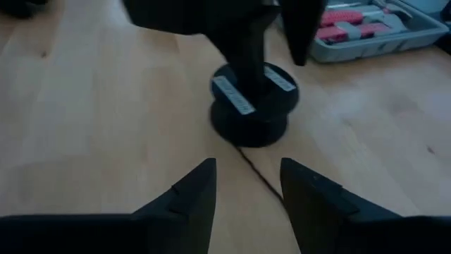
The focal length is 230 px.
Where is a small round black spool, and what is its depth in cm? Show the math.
Position in the image: (252, 130)
Edge pixels: (211, 122), (298, 93)
Size in pixels = sqrt((298 - 211)^2 + (122 - 93)^2) = 92 px
Real size: about 7.3 cm
Depth = focal length * real size / size in pixels = 230 * 7.3 / 92 = 18.2 cm
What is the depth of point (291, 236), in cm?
13.9
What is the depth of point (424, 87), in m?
0.249
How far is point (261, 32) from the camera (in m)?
0.134
